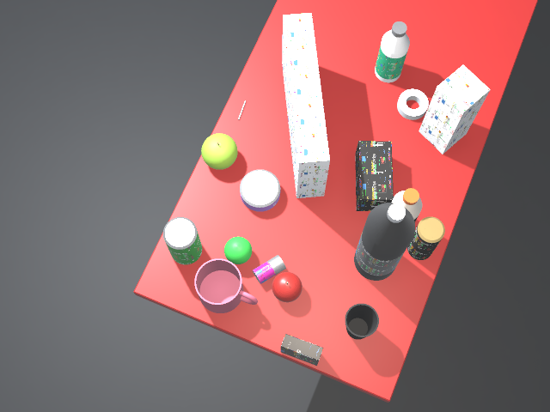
From the look of it, the bottle @ (383,240) is 4.6 ft from the camera.
The actual distance between the can @ (182,240) and the spot at (320,161) is close to 1.0 ft.
From the look of it, the can @ (182,240) is 5.1 ft from the camera.
The nearer to the camera, of the spot at (320,407) and the spot at (196,239), is the spot at (196,239).
The bottle @ (383,240) lies at a distance from the spot at (39,113) of about 5.6 ft.
The spot at (251,252) and the spot at (39,113) differ in depth, and the closer of them is the spot at (251,252).
In the comparison between the spot at (320,161) and the spot at (139,244), the closer to the camera is the spot at (320,161).
The camera sees the spot at (536,375) at a depth of 8.0 ft.
